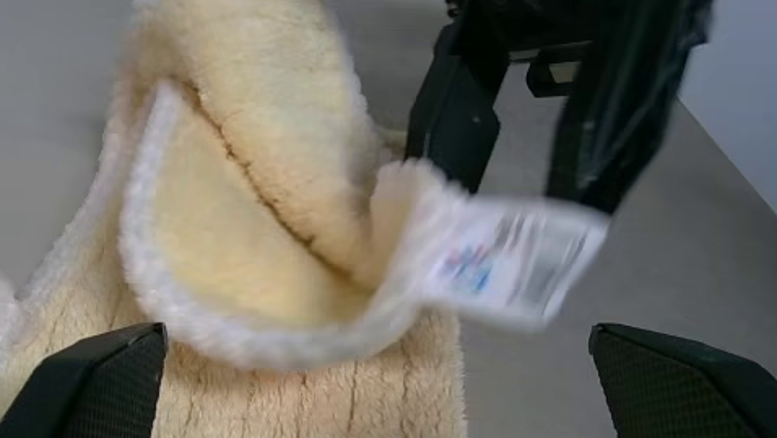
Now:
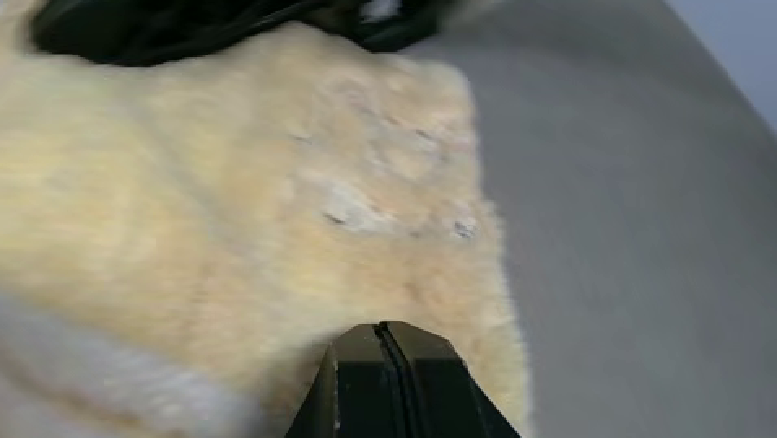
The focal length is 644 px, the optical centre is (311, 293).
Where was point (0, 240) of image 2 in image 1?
[141, 270]
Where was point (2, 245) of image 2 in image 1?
[142, 273]
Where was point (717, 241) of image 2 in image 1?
[664, 242]
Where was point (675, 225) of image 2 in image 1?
[627, 232]
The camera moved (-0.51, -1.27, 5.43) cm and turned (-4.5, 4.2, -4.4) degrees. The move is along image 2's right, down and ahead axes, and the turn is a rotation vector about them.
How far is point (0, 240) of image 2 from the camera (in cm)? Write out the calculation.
Match in image 1: (141, 270)
Lens distortion: small
Corrected for the turn = (141, 270) rotated by (4.5, -4.2, 4.4) degrees = (92, 203)
Disparity in x = 92 - 0 = 92 px
Pixels from centre = 92 - 311 = -219 px
Depth = (focal length × move right - pixels from centre × move ahead) / disparity = (644 × (-0.51) - (-219) × 5.43) / 92 = (-328.44 - (-1189.17)) / 92 = 860.73 / 92 = 9.4 cm
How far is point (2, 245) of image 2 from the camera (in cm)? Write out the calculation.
Match in image 1: (142, 273)
Lens distortion: small
Corrected for the turn = (142, 273) rotated by (4.5, -4.2, 4.4) degrees = (93, 206)
Disparity in x = 93 - 2 = 91 px
Pixels from centre = 93 - 311 = -218 px
Depth = (focal length × move right - pixels from centre × move ahead) / disparity = (644 × (-0.51) - (-218) × 5.43) / 91 = (-328.44 - (-1183.74)) / 91 = 855.3 / 91 = 9.4 cm
